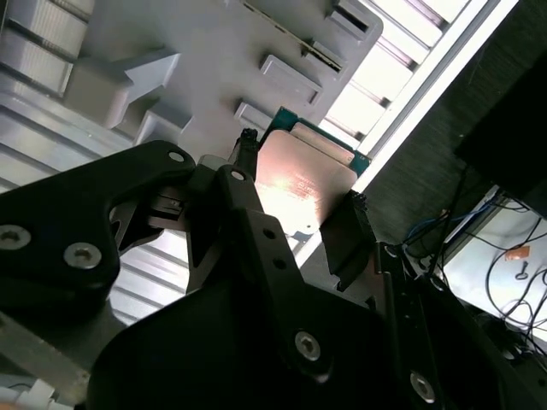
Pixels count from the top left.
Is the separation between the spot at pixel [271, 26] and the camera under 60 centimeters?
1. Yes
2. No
1
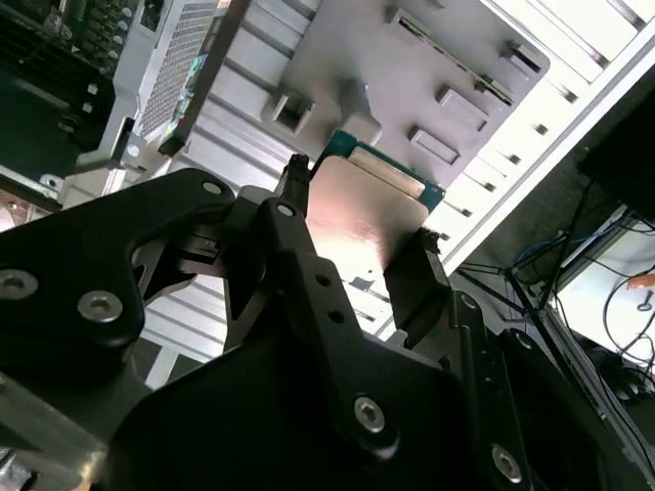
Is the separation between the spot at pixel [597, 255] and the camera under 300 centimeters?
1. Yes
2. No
1
